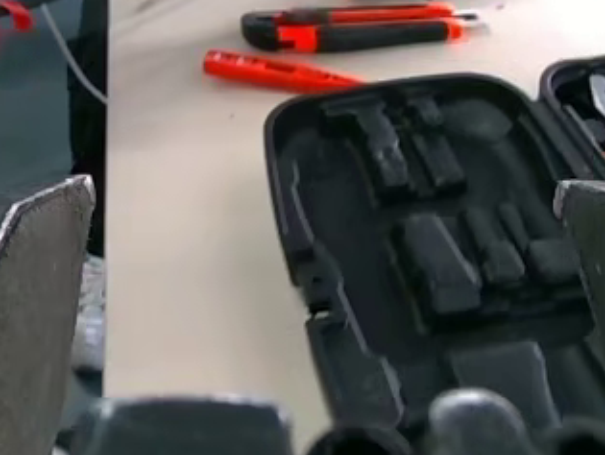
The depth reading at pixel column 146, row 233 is 14.0 inches.
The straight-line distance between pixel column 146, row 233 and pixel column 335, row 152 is 4.0 inches.
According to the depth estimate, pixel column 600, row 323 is 3.8 inches from the camera.
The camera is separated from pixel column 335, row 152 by 15.2 inches.
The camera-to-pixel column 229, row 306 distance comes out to 12.9 inches.
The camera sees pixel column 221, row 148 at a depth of 15.8 inches.
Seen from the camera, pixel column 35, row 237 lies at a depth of 3.1 inches.
